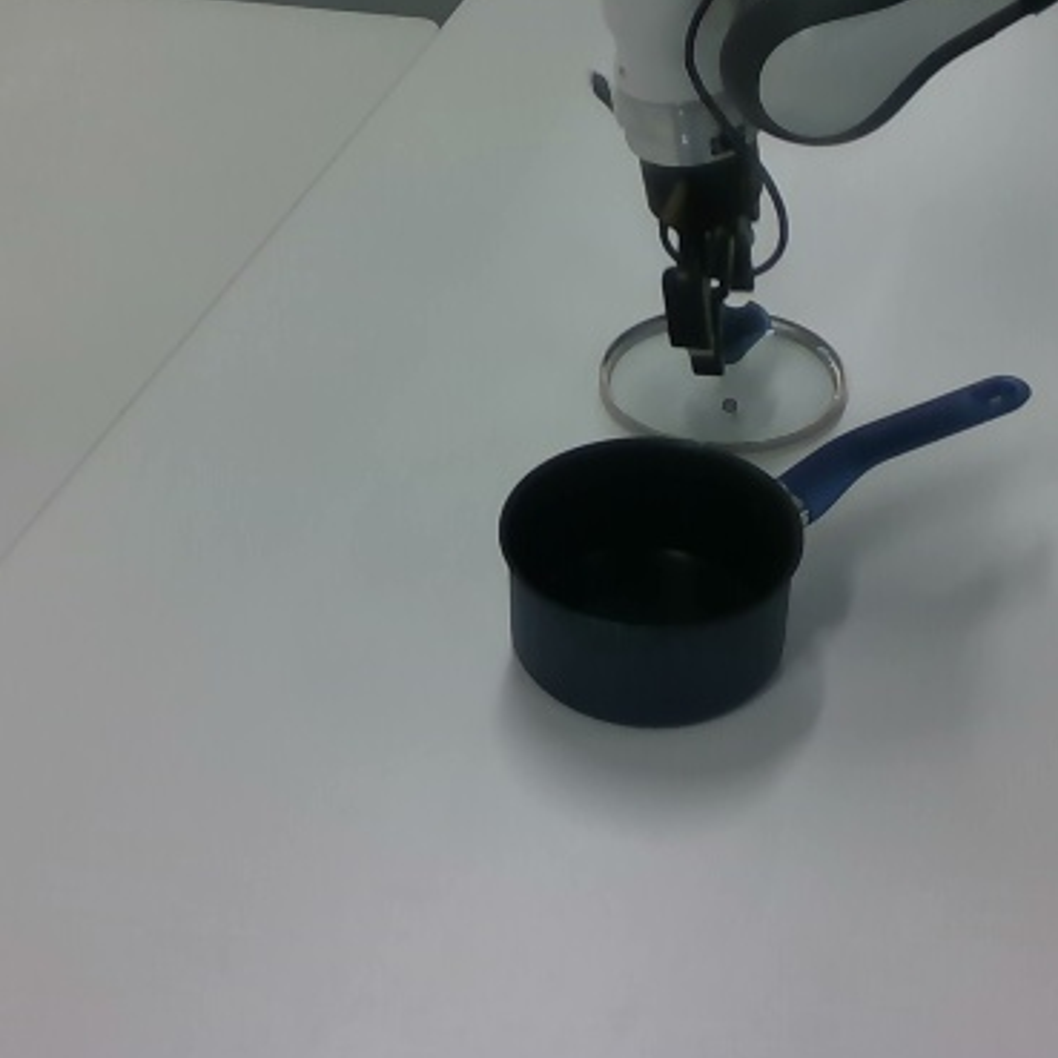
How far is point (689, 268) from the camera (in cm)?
110.9
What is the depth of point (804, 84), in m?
0.913
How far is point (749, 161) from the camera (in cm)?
109.0
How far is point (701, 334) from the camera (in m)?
1.123
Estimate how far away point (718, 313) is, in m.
1.143
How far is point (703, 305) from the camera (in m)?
1.108
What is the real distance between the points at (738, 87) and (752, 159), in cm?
15.5
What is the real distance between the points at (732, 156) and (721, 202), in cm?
2.9
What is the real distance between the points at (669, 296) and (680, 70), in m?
0.154
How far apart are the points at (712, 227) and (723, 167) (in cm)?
4.4
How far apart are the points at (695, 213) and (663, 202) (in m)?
0.022
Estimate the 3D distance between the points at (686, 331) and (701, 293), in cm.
4.2
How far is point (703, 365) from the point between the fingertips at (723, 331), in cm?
5.6
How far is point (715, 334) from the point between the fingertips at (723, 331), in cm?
7.1
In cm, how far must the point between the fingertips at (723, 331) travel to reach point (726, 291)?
7.6
